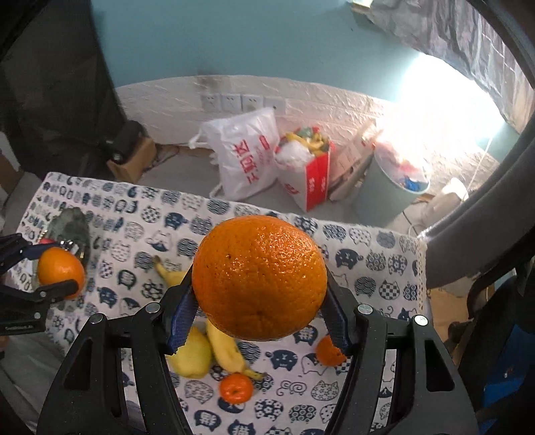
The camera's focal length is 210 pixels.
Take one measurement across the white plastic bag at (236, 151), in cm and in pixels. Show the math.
Real size ≈ 31.6 cm
Edges: (229, 117), (247, 197)
Apparent size = √((247 - 229)² + (197 - 117)²) = 82 px
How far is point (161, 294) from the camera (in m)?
0.29
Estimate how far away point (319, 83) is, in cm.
57.4
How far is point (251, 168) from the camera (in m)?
0.75
